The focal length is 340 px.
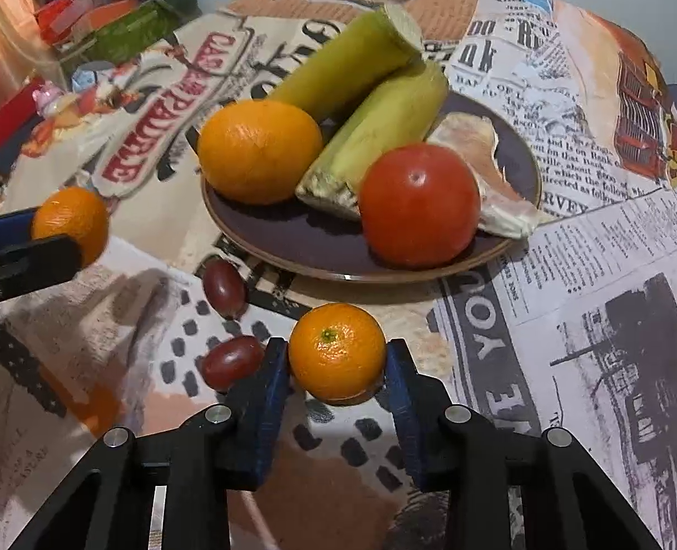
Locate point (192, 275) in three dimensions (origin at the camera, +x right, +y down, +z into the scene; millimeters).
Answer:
(-75, 0, 167)

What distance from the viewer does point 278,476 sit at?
0.361 feet

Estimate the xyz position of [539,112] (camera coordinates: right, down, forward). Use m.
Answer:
(0.161, -0.128, 0.217)

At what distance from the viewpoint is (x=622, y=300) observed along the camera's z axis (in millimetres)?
131

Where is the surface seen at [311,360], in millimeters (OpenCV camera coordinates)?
(-9, 27, 106)

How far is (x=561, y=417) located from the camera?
4.40 inches

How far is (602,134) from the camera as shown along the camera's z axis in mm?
193

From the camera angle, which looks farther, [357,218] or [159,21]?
[159,21]

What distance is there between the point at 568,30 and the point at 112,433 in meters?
0.502

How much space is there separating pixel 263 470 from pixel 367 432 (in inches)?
2.24

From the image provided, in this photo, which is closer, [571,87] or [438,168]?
[438,168]

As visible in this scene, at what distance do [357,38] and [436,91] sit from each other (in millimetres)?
51

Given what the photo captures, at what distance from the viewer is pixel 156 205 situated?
20.0cm

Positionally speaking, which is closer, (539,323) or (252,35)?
(539,323)

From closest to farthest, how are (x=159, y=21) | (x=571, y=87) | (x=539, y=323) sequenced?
(x=539, y=323)
(x=571, y=87)
(x=159, y=21)

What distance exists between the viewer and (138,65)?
27.3cm

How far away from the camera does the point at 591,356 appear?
0.122 metres

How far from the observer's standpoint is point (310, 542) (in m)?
0.095

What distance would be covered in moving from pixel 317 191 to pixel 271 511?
0.420 feet

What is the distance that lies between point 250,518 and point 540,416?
0.392ft

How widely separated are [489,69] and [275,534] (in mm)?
358

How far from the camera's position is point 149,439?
0.068m

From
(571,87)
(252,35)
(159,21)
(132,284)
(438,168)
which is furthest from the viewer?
(159,21)
